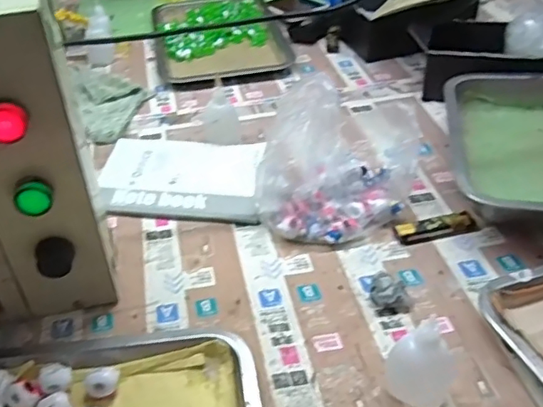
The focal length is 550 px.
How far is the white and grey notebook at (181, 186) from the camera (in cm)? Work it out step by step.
Endpoints: (98, 177), (255, 183)
True size ~ 18.6 cm
Apparent size = sqrt((255 - 98)**2 + (183 - 177)**2) = 157 px
Distance = focal length * true size / apparent size = 550 * 18.6 / 157 = 65.2 cm
